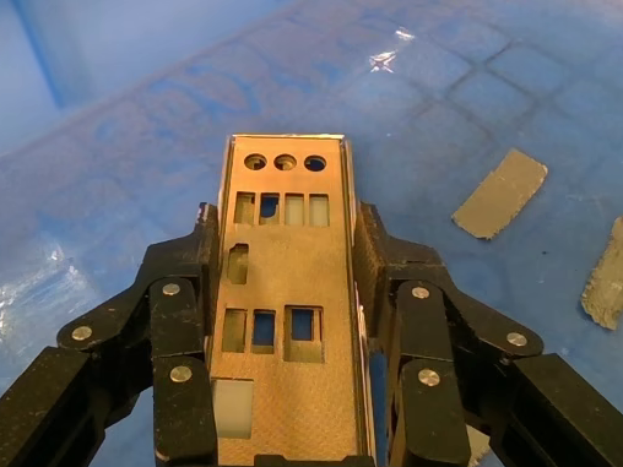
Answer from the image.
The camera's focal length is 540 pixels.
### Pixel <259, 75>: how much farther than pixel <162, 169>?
1.3 in

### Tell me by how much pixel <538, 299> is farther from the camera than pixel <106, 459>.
1.2 in

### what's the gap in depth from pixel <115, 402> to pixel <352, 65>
5.1 in

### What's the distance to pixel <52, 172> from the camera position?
7.9 in

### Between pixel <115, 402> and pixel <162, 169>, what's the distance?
4.4 in

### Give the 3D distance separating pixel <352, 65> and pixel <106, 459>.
7.2 in

